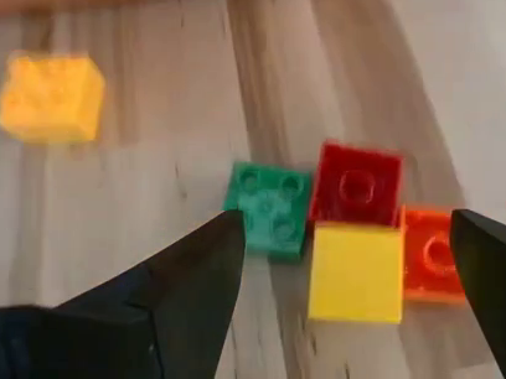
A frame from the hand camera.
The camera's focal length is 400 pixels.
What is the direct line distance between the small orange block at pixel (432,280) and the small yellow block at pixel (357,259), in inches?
1.1 in
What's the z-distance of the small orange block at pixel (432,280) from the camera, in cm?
14.0 cm
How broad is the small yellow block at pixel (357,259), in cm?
3.0 cm
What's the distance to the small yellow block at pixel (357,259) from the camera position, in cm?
13.3 cm
